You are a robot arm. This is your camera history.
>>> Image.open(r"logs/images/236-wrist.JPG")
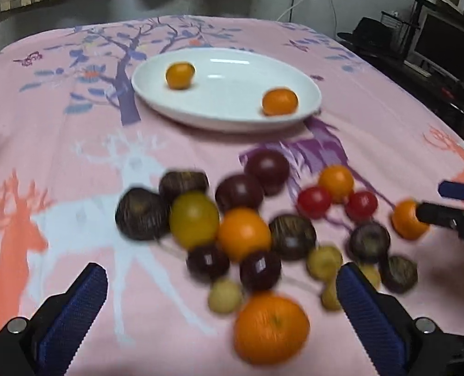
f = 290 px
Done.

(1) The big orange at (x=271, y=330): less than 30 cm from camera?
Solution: yep
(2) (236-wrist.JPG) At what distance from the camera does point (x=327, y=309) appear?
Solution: The range from the camera to point (x=327, y=309) is 18.2 cm.
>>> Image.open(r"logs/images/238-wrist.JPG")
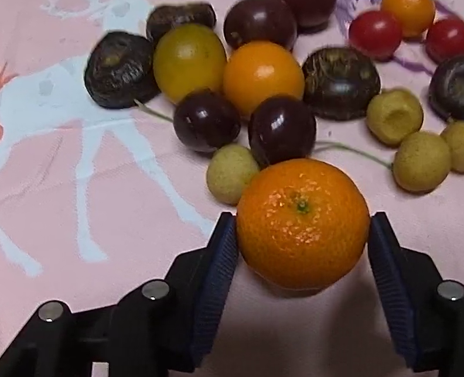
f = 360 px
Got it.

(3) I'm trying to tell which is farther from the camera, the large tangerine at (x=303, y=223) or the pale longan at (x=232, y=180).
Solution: Of the large tangerine at (x=303, y=223) and the pale longan at (x=232, y=180), the one farther from the camera is the pale longan.
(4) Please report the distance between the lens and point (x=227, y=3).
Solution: The picture puts point (x=227, y=3) at a depth of 21.7 cm.
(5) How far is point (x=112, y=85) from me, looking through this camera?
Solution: The camera's distance to point (x=112, y=85) comes out to 16.9 cm.
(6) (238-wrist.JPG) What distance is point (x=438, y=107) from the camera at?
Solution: As far as I can tell, point (x=438, y=107) is 15.9 cm from the camera.
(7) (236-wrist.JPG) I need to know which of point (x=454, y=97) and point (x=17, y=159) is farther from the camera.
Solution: Given point (x=454, y=97) and point (x=17, y=159), the farther one from the lens is point (x=454, y=97).
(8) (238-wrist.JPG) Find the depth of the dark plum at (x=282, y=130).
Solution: From where the picture was taken, the dark plum at (x=282, y=130) is about 13.0 cm away.
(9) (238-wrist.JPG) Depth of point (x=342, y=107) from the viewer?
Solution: The z-distance from the camera to point (x=342, y=107) is 15.9 cm.
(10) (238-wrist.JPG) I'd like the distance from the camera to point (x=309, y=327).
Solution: Point (x=309, y=327) is at a depth of 12.5 cm.
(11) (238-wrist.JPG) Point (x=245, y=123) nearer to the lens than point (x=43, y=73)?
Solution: yep
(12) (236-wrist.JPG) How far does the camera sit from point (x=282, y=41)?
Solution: From where the picture was taken, point (x=282, y=41) is about 63.4 cm away.
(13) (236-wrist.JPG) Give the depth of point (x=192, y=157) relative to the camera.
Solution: In camera coordinates, point (x=192, y=157) has a depth of 28.0 cm.
